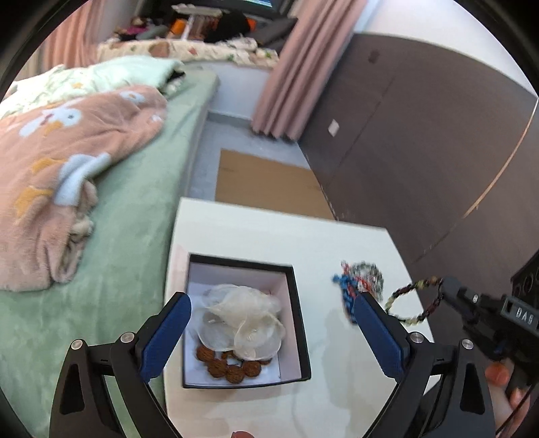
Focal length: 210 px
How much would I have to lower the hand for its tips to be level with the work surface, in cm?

~10 cm

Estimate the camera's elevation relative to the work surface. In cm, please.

~22 cm

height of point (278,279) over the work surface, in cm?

~4 cm

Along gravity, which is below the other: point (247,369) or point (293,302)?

point (247,369)

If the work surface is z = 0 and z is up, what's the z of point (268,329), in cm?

~3 cm

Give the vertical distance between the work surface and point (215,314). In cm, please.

~3 cm

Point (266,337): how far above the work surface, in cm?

~3 cm

